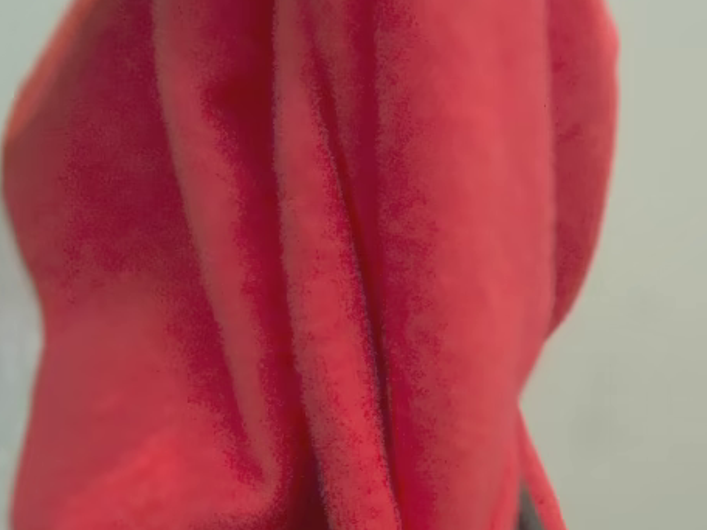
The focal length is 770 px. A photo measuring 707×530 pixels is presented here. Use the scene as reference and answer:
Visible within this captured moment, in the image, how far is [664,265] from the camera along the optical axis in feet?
2.024

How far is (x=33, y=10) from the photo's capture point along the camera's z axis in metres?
0.688

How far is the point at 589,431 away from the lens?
2.268 ft

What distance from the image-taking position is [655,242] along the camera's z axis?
618 millimetres

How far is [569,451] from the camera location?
0.709 metres

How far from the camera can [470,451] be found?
0.216 ft

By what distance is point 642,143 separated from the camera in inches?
23.86

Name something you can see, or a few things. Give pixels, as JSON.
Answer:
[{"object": "garment", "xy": [224, 267]}]

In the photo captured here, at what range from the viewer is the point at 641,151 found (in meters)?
0.607
